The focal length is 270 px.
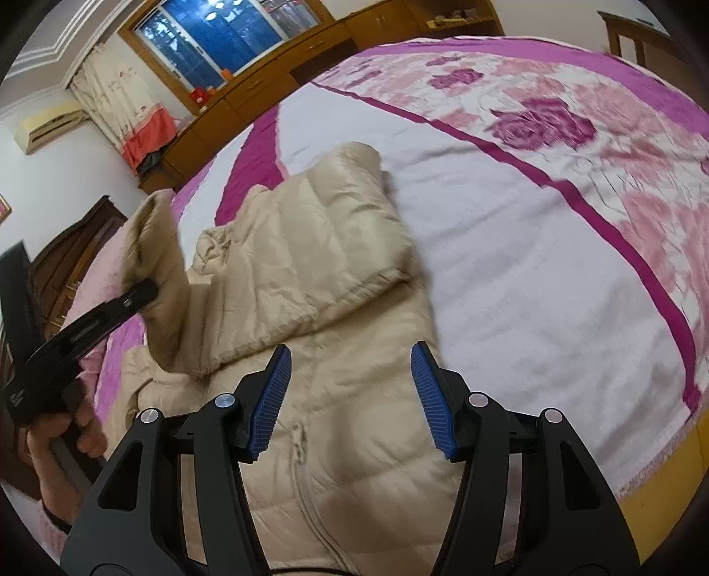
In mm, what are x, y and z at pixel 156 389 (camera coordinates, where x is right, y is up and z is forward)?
(-268, -146, 280)

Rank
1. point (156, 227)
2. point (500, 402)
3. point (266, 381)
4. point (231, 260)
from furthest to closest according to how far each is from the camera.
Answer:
point (231, 260) > point (156, 227) > point (500, 402) > point (266, 381)

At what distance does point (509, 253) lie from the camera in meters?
0.153

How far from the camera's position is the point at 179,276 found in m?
0.216

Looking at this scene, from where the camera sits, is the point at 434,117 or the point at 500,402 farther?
the point at 434,117

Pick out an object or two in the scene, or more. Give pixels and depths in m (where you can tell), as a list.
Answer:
- dark headboard (75, 257)
- bed (532, 248): 0.144 m

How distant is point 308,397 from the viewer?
0.160 metres

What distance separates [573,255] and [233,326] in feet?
0.867

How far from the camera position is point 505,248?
0.157 meters

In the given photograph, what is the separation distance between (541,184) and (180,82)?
2977 mm

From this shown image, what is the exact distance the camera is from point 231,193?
0.567m

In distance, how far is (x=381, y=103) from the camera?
0.392 metres

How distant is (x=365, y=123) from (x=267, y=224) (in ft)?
0.824

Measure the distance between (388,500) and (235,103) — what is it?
2370 mm

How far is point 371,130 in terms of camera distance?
13.70 inches

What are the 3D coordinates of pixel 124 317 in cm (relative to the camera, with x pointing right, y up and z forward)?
(-17.8, -2.6, 15.7)

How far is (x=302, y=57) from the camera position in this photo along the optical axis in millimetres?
1515
